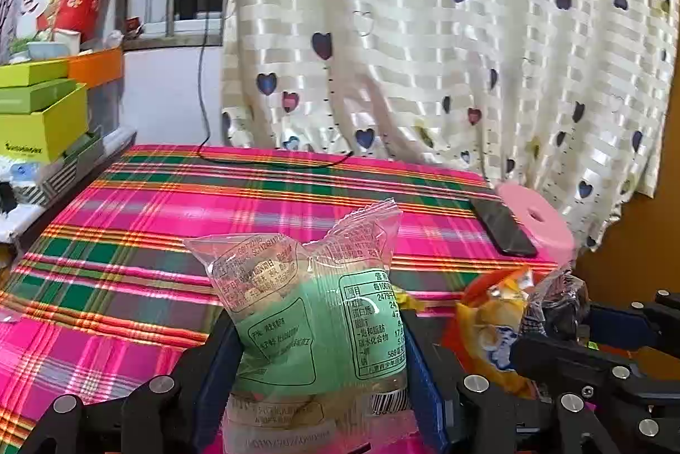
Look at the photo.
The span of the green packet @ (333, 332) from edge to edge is 4.8 centimetres.
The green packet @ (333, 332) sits 9.5 centimetres from the camera.
